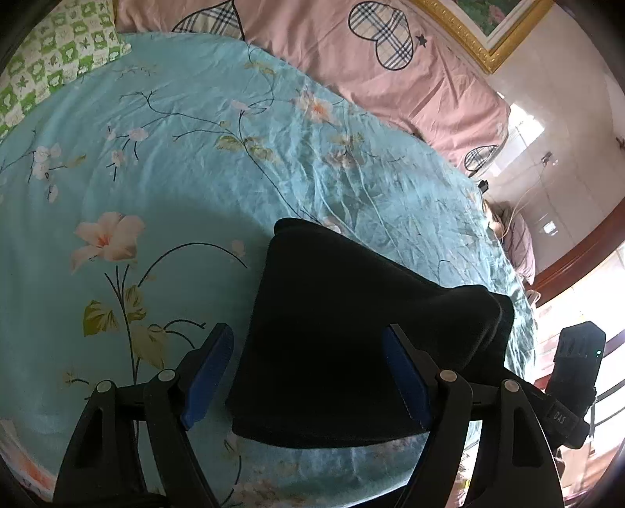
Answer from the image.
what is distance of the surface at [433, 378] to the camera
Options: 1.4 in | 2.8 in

2.8 in

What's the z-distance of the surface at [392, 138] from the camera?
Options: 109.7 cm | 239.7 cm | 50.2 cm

50.2 cm

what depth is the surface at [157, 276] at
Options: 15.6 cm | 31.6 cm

15.6 cm

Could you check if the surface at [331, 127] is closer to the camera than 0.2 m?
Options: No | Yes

No

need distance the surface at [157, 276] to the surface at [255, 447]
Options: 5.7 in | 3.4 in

5.7 in

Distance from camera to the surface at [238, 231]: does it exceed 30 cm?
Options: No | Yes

No

